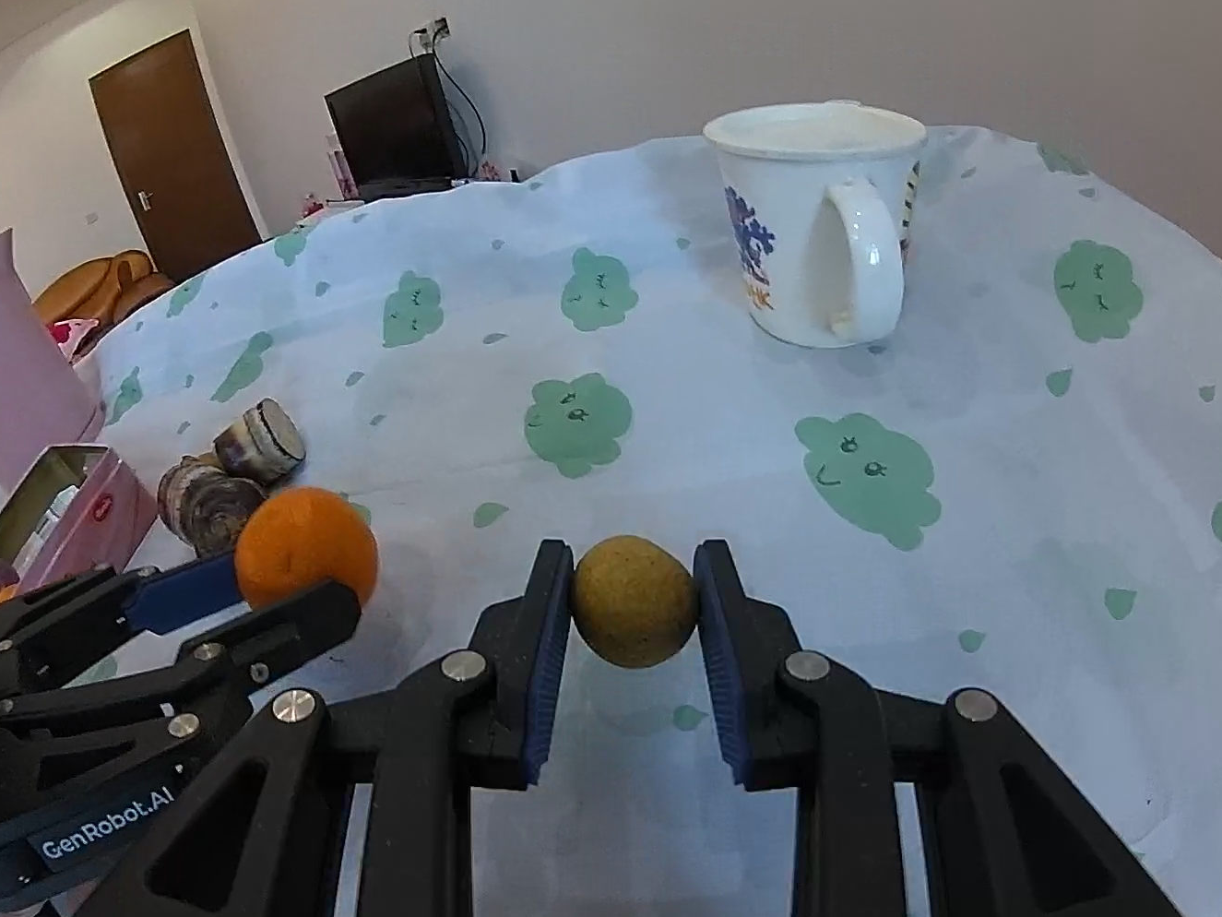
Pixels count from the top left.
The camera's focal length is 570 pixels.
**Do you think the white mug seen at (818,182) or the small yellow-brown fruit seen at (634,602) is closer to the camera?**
The small yellow-brown fruit

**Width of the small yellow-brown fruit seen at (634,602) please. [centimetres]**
Approx. 2.6 centimetres

